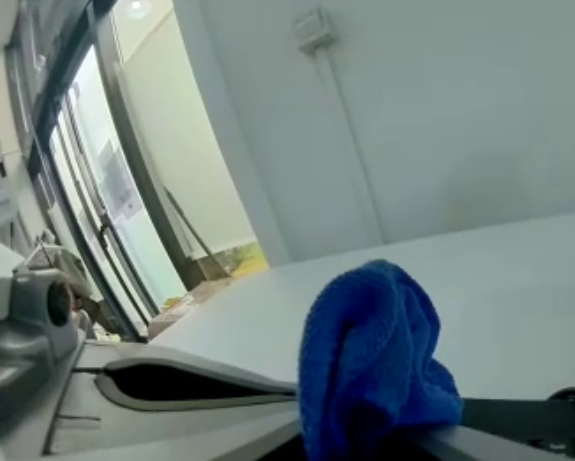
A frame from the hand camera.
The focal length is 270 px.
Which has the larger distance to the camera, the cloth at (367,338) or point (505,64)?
Point (505,64).

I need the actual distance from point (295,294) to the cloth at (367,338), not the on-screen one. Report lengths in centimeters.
38.1 centimeters.

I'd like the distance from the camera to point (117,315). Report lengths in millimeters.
2706 millimeters.

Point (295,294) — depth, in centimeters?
44.3 centimeters.

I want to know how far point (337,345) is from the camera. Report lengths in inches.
2.8 inches.

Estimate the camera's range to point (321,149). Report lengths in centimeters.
65.1 centimeters.

